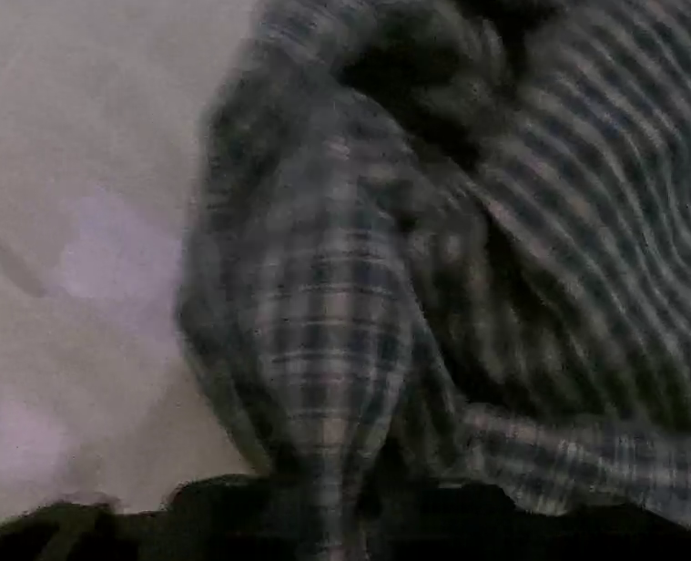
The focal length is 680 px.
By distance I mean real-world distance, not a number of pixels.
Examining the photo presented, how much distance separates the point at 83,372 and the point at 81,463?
0.088 ft

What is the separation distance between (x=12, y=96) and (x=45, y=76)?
16mm

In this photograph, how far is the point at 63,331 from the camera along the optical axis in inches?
7.42

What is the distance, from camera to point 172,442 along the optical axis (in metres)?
0.185

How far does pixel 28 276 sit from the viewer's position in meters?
0.192

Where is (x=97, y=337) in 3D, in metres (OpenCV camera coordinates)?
(-0.073, 0.017, 0.191)

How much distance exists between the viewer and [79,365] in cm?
18.6

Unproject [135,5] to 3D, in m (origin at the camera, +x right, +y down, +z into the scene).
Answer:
(-0.086, -0.112, 0.252)

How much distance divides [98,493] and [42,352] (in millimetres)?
44

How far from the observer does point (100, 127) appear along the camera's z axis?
0.732 feet

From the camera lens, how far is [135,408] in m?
0.186

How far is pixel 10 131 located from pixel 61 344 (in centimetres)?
8.1

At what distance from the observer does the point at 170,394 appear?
0.191 m

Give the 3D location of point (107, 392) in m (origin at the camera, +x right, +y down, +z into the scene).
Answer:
(-0.068, 0.032, 0.185)

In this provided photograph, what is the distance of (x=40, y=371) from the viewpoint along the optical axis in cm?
18.1

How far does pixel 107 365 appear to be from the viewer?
0.619 feet
